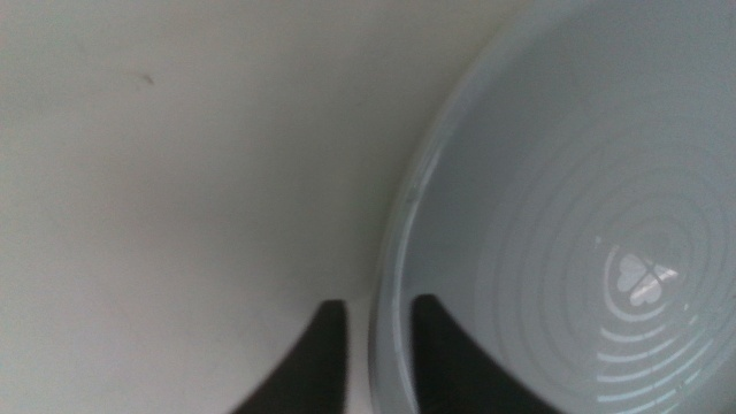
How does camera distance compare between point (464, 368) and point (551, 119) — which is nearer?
point (464, 368)

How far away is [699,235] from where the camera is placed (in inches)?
5.90

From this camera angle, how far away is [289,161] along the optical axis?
117 mm

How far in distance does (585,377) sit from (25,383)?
138 millimetres

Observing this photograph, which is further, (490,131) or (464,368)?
(490,131)

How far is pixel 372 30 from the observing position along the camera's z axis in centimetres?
11.9

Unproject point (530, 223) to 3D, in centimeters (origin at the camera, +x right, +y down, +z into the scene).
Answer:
(4.0, 0.4, 12.9)

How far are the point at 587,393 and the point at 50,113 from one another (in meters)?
0.150

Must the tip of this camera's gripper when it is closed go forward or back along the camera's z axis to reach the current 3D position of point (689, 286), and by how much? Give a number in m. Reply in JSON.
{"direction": "forward", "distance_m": 0.032}

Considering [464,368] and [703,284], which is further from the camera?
[703,284]

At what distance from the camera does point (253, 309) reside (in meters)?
0.120

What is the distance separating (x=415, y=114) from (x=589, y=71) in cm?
4.5

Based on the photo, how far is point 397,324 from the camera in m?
0.126

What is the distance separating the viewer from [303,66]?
0.115 m

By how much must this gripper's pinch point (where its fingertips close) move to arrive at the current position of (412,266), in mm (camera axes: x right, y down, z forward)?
(7, -17, 3)

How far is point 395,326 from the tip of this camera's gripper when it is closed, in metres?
0.007

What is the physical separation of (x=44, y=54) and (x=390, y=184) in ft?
0.248

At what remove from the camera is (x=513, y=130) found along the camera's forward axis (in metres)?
0.125

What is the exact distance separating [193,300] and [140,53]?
0.173ft

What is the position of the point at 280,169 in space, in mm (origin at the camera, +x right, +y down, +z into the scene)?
(-20, -8, 117)

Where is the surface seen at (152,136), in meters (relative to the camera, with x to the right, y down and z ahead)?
(-0.044, -0.014, 0.107)

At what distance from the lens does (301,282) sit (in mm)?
122

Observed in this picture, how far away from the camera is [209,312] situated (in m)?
0.117

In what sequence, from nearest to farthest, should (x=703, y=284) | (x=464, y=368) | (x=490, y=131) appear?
(x=464, y=368), (x=490, y=131), (x=703, y=284)

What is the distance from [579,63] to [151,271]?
0.361 feet

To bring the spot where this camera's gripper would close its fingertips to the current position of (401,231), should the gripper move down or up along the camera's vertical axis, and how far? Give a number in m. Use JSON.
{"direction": "up", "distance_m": 0.025}

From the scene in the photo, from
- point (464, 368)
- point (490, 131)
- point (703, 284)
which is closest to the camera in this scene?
point (464, 368)
